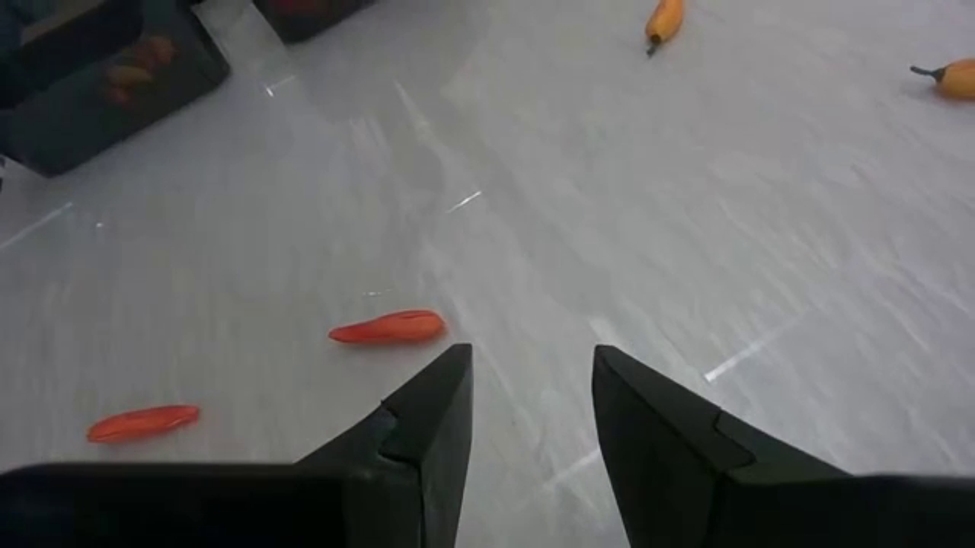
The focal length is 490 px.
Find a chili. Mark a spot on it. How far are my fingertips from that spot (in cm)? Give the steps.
Where the fingertips would meet: pixel (537, 360), depth ≈ 10.9 cm
Chili: pixel (389, 326), depth ≈ 24.6 cm
Forward = object depth − fingertip depth = 24.6 − 10.9 = 13.7 cm
Right of the fingertips ≈ -6.1 cm
Down from the fingertips ≈ 0.7 cm
Distance = √(forward² + right² + down²) = √(13.7² + (-6.1)² + 0.7²) = 15.0 cm
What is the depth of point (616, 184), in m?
0.27
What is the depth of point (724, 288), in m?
0.23
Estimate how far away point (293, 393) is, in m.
0.25
